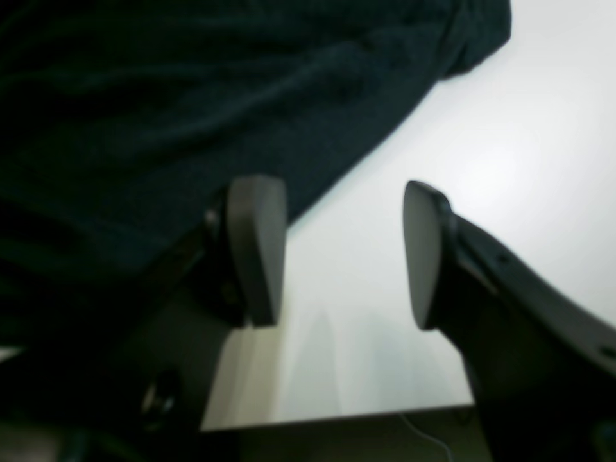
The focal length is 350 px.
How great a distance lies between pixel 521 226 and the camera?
176 millimetres

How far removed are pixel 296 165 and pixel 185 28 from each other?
0.089 meters

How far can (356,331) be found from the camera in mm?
159

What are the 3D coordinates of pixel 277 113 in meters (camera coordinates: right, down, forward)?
(-0.015, -0.060, 0.181)

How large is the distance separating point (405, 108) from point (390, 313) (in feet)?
0.353

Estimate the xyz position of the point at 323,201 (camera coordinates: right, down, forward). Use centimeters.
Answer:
(0.8, -1.5, 17.3)

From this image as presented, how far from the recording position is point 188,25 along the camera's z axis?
0.603ft

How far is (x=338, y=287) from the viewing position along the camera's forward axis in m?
0.163

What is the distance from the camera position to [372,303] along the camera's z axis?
16.3cm

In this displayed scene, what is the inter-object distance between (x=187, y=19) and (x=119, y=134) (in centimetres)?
6.9

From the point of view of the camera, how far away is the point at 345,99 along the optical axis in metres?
0.186

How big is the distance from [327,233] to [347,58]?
9.6 cm

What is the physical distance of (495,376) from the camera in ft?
0.220

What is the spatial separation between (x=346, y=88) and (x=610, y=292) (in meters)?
0.180

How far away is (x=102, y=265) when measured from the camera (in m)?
0.155

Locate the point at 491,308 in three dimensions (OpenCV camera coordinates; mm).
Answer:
(36, 15, 65)

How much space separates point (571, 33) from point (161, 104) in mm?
249

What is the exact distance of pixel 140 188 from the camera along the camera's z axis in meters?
0.168
